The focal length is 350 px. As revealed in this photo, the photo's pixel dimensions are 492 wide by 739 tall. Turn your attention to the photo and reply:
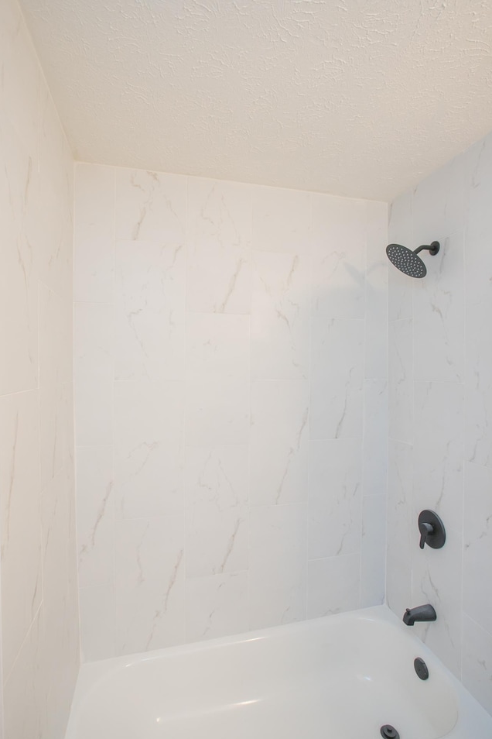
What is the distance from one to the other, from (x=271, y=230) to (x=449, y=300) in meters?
0.79

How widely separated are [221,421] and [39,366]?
764 mm

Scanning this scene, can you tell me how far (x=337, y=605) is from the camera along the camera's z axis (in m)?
1.66

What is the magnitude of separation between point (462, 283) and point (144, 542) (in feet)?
5.30

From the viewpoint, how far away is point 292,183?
5.01 ft

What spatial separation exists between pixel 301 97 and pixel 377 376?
1.17m

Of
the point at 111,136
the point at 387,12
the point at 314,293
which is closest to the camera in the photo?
the point at 387,12

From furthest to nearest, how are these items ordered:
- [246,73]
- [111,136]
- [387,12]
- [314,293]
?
[314,293]
[111,136]
[246,73]
[387,12]

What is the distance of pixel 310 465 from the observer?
1.60 m

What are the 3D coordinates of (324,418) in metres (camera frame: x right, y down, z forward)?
(0.37, 0.23, 1.62)

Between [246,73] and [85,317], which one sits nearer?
[246,73]

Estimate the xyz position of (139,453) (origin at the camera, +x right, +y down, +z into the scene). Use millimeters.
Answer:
(-436, 344, 1420)

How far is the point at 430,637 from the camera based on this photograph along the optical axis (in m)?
1.43

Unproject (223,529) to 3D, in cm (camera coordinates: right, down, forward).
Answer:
(-10, 69, 150)

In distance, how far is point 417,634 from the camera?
1.50 metres

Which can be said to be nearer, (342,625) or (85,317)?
(85,317)

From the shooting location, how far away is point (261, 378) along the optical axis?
5.07 ft

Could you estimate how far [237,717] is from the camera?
4.66ft

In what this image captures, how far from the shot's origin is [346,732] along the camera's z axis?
137 cm

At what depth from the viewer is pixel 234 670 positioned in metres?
1.49

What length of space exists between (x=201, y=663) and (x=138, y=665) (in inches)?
10.1

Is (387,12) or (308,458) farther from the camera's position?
(308,458)

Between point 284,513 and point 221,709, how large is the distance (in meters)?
0.82
